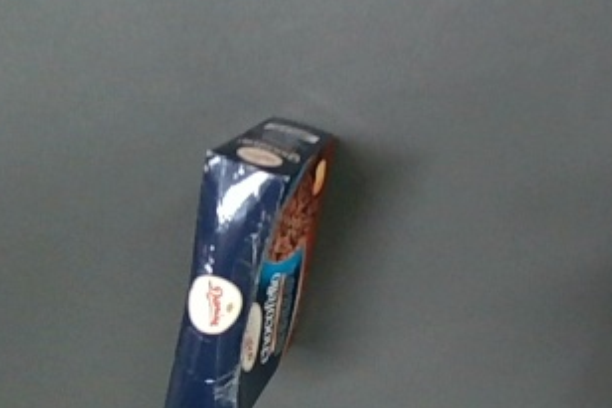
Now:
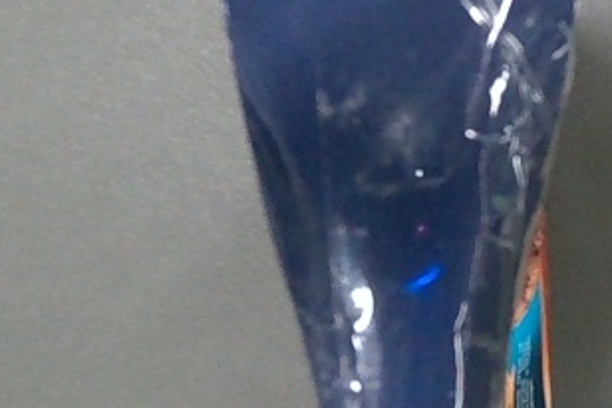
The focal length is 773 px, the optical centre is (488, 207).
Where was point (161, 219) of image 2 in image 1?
[109, 133]
